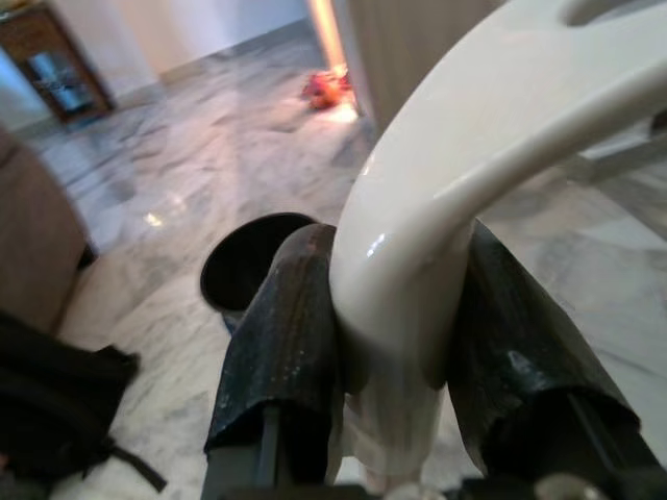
Of the surface at (636, 49) and the surface at (648, 138), the camera is closer to the surface at (636, 49).
Comparing how far the surface at (602, 232) and the surface at (620, 422) are from the camera, the nearer is the surface at (620, 422).
Looking at the surface at (636, 53) and the surface at (609, 215), the camera sits closer to the surface at (636, 53).
